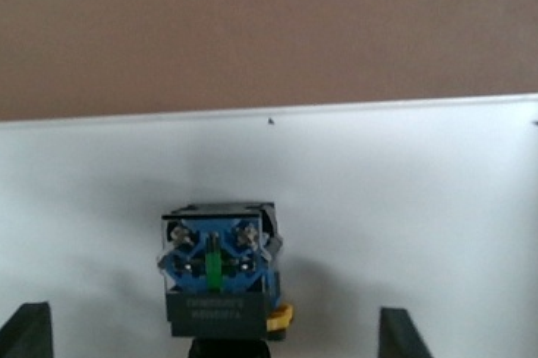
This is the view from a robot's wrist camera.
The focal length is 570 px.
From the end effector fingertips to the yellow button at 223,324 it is 3.1 centimetres.
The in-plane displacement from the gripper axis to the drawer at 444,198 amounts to 7.7 centimetres right and 2.5 centimetres up.
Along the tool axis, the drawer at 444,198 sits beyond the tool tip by 3.8 centimetres.
